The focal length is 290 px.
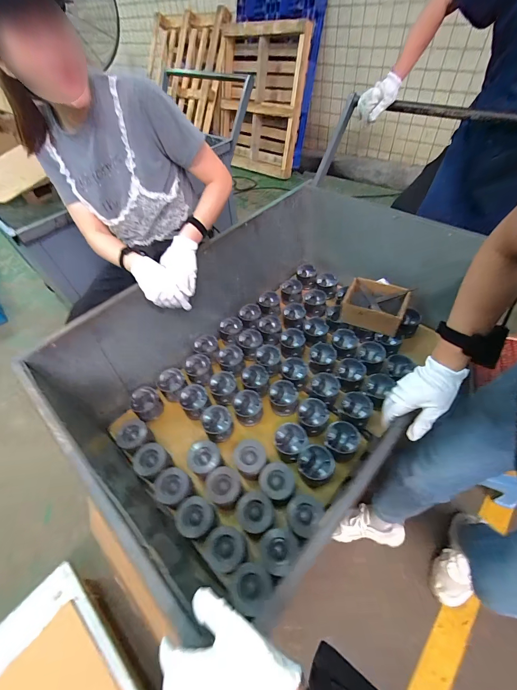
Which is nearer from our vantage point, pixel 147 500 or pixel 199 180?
pixel 147 500

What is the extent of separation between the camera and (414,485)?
0.621m

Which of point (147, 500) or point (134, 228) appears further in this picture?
point (134, 228)

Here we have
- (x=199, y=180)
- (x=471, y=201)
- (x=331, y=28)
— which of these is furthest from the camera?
(x=331, y=28)

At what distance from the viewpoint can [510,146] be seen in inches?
33.92

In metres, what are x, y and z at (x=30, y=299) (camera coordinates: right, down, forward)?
(-1.413, -0.280, 1.827)

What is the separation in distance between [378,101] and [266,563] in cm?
136.3

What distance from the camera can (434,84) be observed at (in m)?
1.967

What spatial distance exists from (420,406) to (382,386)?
44.9 cm

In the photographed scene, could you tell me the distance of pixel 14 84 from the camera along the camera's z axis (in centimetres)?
65.4

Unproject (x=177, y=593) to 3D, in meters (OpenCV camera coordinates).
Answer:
(-0.110, 0.338, 0.401)

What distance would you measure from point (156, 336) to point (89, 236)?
1.131 feet

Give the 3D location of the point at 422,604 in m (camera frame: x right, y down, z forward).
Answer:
(0.494, 0.780, 0.887)

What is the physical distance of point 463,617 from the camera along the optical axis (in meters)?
0.838

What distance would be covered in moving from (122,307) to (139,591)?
87.5cm

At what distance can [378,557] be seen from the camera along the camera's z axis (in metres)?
0.959

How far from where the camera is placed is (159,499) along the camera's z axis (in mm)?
750

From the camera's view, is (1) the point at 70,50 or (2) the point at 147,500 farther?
(2) the point at 147,500

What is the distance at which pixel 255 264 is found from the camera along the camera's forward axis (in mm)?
1210

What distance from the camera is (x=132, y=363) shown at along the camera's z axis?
94.5 centimetres

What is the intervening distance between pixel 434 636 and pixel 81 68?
1629 millimetres

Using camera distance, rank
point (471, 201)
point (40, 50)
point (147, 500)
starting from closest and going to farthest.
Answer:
point (40, 50)
point (147, 500)
point (471, 201)

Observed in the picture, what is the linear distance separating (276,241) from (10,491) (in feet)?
4.503
